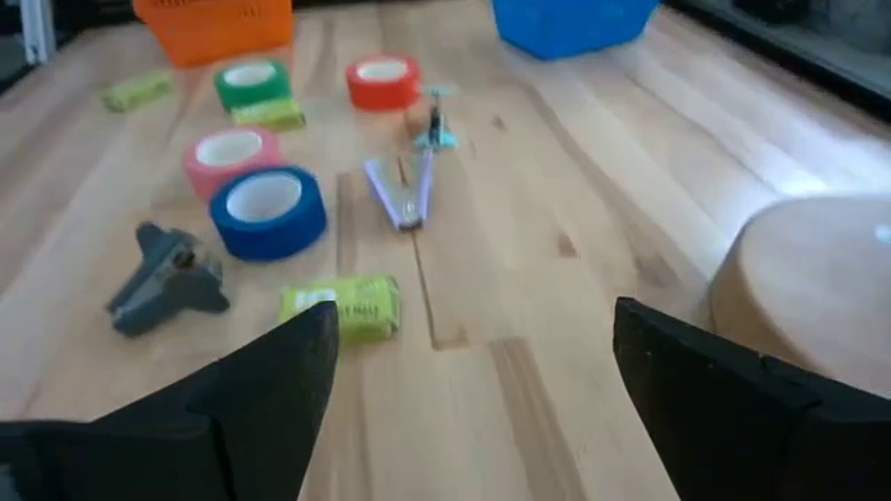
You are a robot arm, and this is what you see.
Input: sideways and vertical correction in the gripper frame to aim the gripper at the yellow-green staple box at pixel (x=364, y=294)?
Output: 1.9 inches to the left, 1.5 inches down
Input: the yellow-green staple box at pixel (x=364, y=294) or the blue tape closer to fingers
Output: yellow-green staple box
